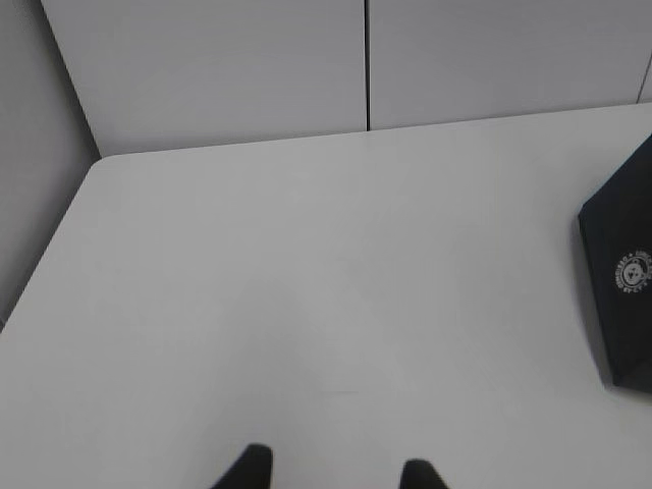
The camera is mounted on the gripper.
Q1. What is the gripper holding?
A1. Nothing.

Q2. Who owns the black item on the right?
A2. Can't tell from the photo.

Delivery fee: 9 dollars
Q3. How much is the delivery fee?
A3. 9 dollars.

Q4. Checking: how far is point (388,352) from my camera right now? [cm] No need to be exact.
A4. About 41cm

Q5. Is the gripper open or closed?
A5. The gripper is open.

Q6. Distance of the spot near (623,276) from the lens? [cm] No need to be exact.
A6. About 39cm

